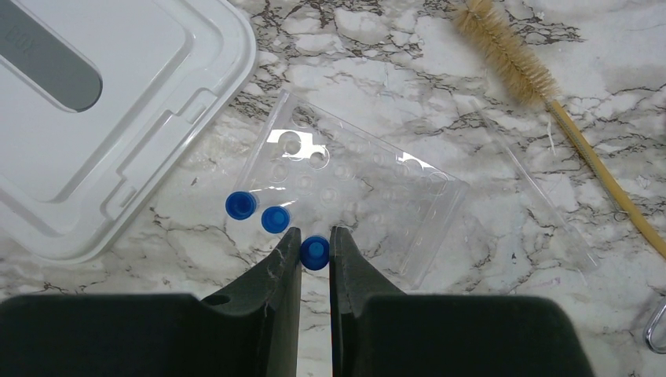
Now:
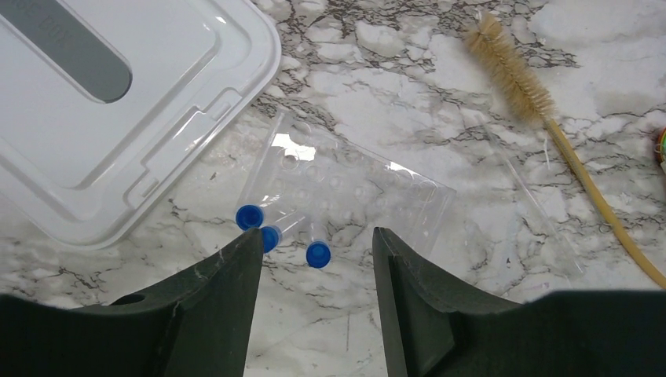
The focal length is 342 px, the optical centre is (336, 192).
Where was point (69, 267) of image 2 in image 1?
[54, 282]
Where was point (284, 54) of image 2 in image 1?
[261, 49]
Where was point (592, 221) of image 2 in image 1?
[606, 209]
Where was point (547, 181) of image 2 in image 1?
[552, 168]
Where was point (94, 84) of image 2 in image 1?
[65, 93]
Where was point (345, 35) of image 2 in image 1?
[324, 25]
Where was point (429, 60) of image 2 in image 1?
[416, 45]
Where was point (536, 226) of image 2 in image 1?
[543, 217]
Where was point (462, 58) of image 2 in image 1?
[452, 40]
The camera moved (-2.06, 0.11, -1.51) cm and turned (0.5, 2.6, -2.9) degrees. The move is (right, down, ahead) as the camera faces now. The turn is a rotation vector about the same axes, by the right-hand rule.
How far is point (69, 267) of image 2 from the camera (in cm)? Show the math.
In image 1: (54, 282)
Lens distortion: small
Corrected for the turn = (54, 282) rotated by (-0.5, -2.6, 2.9) degrees = (22, 273)
Parallax in x = 22 - 69 = -47 px
Pixels from centre = 22 - 336 = -314 px
Depth = (focal length · move right - pixels from centre · move ahead) / parallax = (342 · (-2.06) - (-314) · (-1.51)) / (-47) = (-704.52 - 474.14) / (-47) = -1178.66 / (-47) = 25.1 cm
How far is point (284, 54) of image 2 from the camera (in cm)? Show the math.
In image 1: (261, 49)
Lens distortion: small
Corrected for the turn = (261, 49) rotated by (-0.5, -2.6, 2.9) degrees = (252, 47)
Parallax in x = 252 - 284 = -32 px
Pixels from centre = 252 - 336 = -84 px
Depth = (focal length · move right - pixels from centre · move ahead) / parallax = (342 · (-2.06) - (-84) · (-1.51)) / (-32) = (-704.52 - 126.84) / (-32) = -831.36 / (-32) = 26.0 cm
